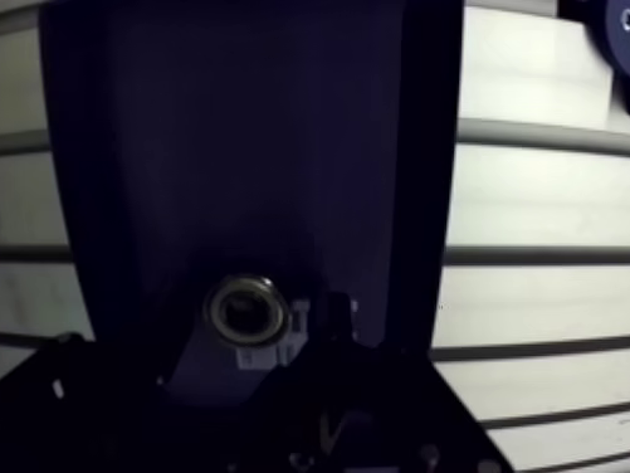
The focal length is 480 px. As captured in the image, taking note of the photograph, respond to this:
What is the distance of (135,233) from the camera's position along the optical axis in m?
0.175

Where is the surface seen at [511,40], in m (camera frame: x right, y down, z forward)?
(0.068, -0.069, 0.149)

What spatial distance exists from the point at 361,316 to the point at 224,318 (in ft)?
0.176

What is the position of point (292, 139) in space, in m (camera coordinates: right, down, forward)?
(-0.008, -0.033, 0.160)

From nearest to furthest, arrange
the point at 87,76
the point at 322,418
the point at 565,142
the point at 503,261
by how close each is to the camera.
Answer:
the point at 322,418
the point at 87,76
the point at 565,142
the point at 503,261

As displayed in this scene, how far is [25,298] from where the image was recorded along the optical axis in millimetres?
198

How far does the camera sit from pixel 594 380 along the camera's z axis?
0.214 metres

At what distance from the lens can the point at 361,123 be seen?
15.8cm

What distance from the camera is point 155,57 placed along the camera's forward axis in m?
0.148

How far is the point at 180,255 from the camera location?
17.9 cm

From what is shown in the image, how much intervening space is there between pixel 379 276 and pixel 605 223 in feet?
0.329

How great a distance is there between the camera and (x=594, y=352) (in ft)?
0.679

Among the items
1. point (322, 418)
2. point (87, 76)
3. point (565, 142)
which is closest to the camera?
point (322, 418)

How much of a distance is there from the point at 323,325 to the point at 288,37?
0.092m

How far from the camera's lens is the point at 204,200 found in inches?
6.69

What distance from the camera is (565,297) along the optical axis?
0.192 meters

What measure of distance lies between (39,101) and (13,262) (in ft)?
0.256

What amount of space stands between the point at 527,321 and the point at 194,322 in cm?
14.4

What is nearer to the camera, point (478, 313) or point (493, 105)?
point (493, 105)

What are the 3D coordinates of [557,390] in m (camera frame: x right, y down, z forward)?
(0.124, 0.079, 0.216)

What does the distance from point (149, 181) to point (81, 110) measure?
0.037m

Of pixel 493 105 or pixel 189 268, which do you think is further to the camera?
pixel 189 268

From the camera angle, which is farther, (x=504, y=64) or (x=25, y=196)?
(x=25, y=196)
